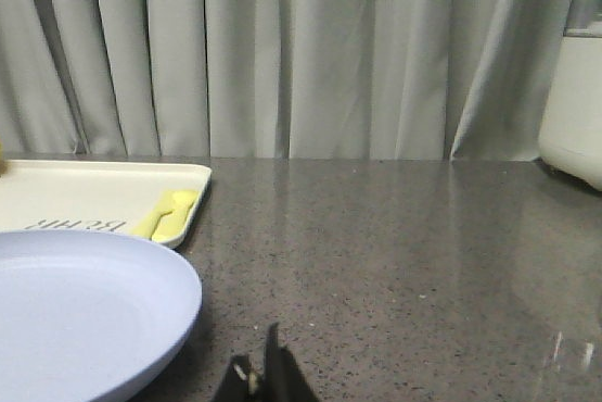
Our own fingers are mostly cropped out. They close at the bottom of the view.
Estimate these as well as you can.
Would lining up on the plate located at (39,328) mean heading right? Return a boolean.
false
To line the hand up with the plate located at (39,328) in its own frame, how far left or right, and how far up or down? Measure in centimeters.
left 13.2 centimetres and down 8.8 centimetres
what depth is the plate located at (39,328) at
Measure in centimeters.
roughly 32.3 centimetres
